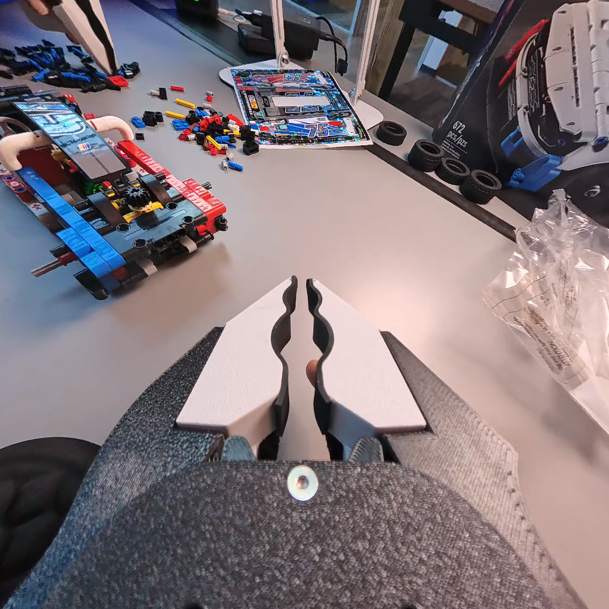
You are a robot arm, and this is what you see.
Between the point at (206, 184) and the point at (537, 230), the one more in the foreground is the point at (206, 184).
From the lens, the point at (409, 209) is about 11.9 in away.
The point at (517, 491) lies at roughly 6.4 in from the camera.
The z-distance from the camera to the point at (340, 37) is 116.2 in.
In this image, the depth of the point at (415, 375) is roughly 3.0 in.
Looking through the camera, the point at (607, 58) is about 9.4 in away.
